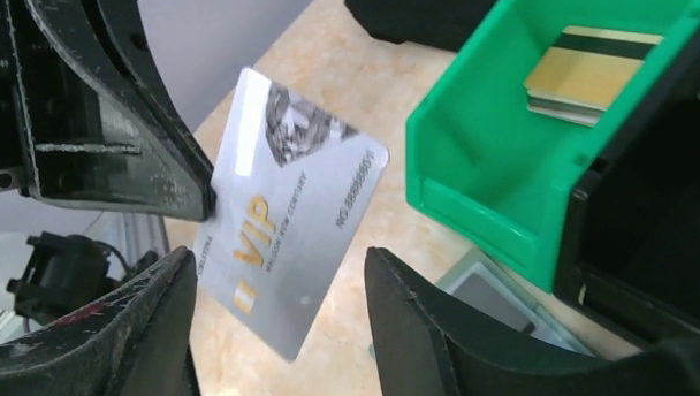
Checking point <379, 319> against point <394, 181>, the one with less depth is point <379, 319>.
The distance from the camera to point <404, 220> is 400 mm.
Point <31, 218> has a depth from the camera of 724 mm.
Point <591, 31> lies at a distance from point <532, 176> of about 104 mm.
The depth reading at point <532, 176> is 349 mm.
